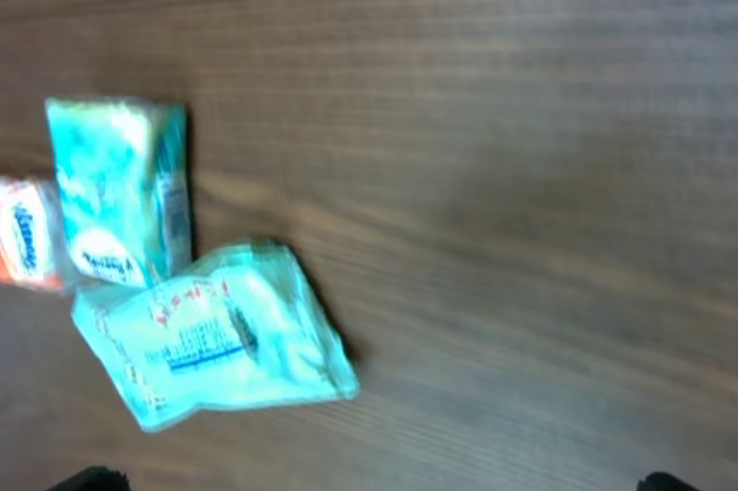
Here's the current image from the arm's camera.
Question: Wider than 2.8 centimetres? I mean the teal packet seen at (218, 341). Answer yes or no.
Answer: Yes

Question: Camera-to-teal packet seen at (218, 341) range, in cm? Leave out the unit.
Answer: 23.2

